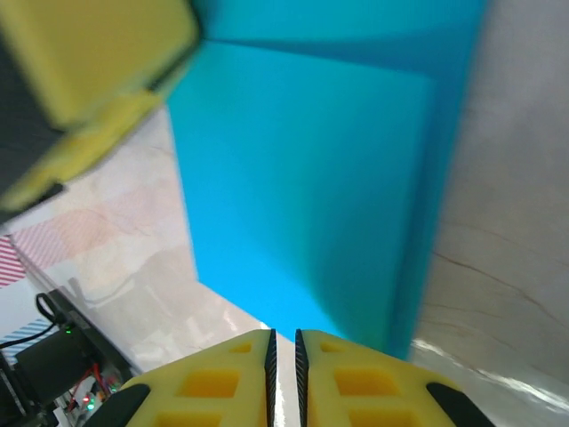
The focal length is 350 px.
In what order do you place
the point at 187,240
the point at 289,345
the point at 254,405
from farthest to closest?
the point at 187,240
the point at 289,345
the point at 254,405

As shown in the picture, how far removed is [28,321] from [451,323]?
748 millimetres

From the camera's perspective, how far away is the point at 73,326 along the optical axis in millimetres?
383

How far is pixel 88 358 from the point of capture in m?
0.37

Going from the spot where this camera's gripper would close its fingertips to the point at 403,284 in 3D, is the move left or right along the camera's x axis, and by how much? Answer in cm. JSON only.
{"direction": "right", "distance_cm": 2.7}

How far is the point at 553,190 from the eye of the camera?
56 mm

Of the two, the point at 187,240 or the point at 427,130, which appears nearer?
the point at 427,130

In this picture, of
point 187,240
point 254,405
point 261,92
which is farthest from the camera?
point 187,240

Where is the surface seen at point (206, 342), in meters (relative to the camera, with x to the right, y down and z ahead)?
(-0.037, 0.065, 0.177)

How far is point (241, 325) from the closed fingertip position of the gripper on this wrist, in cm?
5.6

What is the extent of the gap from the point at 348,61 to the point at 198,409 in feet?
0.23

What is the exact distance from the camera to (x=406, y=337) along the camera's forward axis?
0.287 feet

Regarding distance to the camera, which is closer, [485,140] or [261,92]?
[485,140]

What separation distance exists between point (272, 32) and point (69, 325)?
1.370ft

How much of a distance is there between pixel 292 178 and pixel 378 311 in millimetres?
41

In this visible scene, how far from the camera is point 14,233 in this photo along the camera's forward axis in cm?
51.3

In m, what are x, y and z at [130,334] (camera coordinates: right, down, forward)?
(-0.120, 0.095, 0.277)

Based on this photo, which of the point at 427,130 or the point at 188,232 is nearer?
the point at 427,130

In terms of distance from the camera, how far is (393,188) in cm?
7.3

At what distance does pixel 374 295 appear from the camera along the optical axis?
0.09 metres

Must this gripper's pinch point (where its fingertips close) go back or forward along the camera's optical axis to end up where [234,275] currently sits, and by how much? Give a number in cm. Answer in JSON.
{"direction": "forward", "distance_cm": 3.8}

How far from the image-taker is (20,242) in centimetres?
50.4

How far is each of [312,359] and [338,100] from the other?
5.4cm

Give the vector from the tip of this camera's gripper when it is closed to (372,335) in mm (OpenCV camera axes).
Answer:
(23, -2, 1)

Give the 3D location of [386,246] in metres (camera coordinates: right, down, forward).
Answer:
(0.024, 0.007, 0.080)

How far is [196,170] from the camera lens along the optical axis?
120 mm

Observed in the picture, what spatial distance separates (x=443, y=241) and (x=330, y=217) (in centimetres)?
2.7
